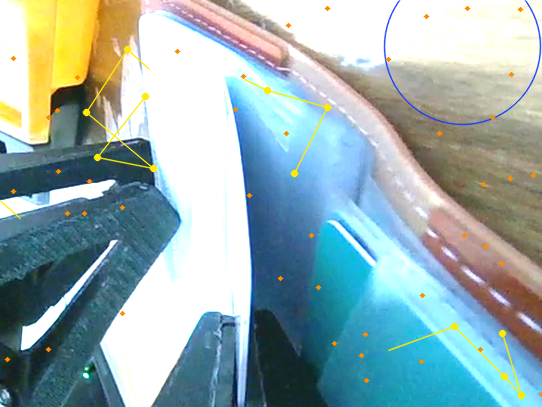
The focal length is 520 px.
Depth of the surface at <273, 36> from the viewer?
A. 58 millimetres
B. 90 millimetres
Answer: B.
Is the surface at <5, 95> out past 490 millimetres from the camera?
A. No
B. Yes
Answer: A.
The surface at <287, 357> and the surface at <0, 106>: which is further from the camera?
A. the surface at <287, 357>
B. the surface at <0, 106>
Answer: B.
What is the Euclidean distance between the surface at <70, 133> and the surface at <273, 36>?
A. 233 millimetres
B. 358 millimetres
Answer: A.
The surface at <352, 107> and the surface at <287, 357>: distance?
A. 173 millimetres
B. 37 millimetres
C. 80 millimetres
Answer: B.
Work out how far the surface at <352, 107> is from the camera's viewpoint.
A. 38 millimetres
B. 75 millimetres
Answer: B.
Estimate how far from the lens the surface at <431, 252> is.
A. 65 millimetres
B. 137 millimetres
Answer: A.
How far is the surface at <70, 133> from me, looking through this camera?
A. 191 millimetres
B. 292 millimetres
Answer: B.
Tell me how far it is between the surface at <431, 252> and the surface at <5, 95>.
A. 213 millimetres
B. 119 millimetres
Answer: A.
